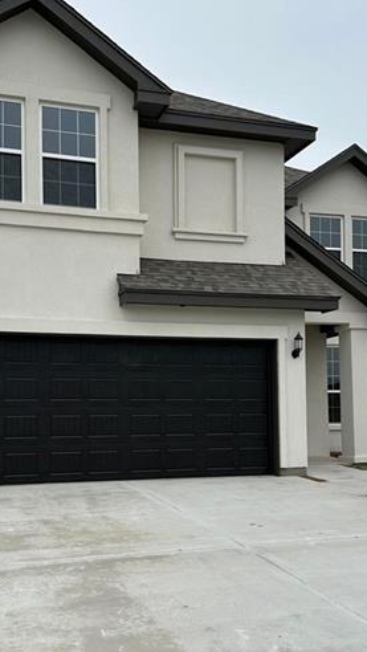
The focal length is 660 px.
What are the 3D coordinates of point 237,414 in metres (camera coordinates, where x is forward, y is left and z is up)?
(11.83, -0.98, -1.59)

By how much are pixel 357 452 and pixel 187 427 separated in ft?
14.2

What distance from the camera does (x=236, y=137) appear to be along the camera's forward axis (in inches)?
508

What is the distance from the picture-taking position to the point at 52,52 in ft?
37.5

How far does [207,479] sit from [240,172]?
5804 millimetres

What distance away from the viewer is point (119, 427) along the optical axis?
11057 millimetres

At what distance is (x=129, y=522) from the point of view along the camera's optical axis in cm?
749

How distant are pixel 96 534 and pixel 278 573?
2.19 m

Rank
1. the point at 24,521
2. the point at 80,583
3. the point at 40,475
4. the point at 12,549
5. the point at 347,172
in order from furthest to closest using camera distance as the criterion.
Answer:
the point at 347,172 > the point at 40,475 > the point at 24,521 > the point at 12,549 > the point at 80,583

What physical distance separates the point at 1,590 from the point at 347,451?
10240 millimetres

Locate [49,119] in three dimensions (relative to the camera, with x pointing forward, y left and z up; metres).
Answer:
(11.34, 2.25, 3.44)

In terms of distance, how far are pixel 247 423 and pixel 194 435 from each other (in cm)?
104

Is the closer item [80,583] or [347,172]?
[80,583]

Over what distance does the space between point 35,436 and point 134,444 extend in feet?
5.53

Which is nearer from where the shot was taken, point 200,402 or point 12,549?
point 12,549

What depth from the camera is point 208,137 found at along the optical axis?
12765 mm

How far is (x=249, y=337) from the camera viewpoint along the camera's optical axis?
39.1ft

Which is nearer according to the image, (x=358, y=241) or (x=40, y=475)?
(x=40, y=475)

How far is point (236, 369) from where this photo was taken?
39.3 feet

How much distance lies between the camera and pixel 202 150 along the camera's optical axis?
12.7 meters

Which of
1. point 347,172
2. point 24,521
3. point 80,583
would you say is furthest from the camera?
point 347,172

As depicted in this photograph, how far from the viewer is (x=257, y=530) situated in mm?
7166

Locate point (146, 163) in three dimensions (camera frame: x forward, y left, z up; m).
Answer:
(12.39, 0.69, 2.96)
